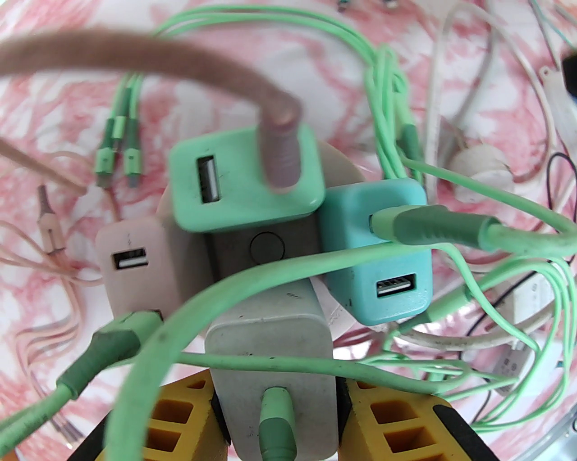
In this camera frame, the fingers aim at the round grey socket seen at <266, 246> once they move up.
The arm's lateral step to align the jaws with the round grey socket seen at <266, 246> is 0.2 centimeters to the right.
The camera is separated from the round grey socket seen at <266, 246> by 11.0 centimeters.
